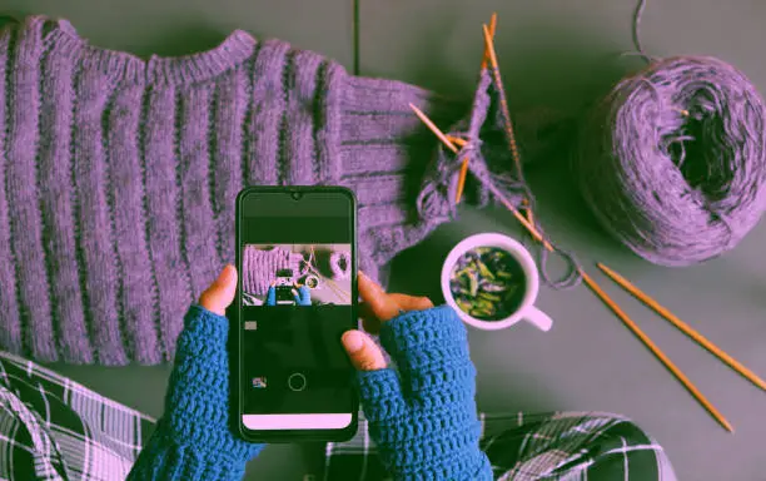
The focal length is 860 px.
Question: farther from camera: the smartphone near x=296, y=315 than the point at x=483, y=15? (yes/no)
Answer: no

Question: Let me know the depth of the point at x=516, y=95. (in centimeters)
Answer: 73.8 centimetres

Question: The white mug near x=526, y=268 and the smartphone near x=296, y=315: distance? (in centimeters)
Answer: 21.8 centimetres

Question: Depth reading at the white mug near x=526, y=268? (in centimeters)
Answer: 69.4 centimetres

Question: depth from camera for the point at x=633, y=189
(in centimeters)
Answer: 64.2 centimetres

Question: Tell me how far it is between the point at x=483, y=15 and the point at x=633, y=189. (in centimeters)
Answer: 21.0 centimetres

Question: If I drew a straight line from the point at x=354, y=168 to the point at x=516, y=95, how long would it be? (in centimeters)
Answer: 15.6 centimetres

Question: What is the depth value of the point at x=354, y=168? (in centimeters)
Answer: 70.0 centimetres

